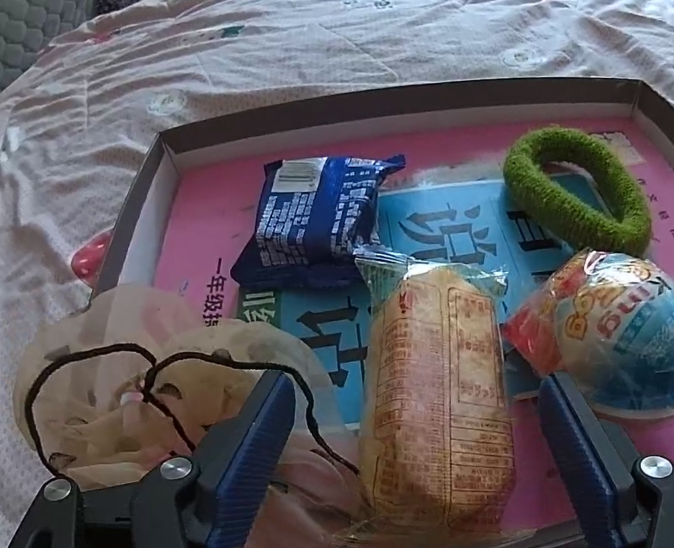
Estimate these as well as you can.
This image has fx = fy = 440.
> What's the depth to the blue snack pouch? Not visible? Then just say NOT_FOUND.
7.2 inches.
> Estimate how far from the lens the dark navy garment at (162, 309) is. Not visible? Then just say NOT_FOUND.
NOT_FOUND
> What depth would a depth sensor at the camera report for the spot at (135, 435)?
4.5 inches.
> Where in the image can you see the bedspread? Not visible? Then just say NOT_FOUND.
(428, 18)
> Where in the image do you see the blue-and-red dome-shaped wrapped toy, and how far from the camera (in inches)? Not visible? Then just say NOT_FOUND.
(630, 336), 3.9 inches
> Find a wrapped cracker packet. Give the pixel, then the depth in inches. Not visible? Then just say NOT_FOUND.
(439, 403), 4.6 inches
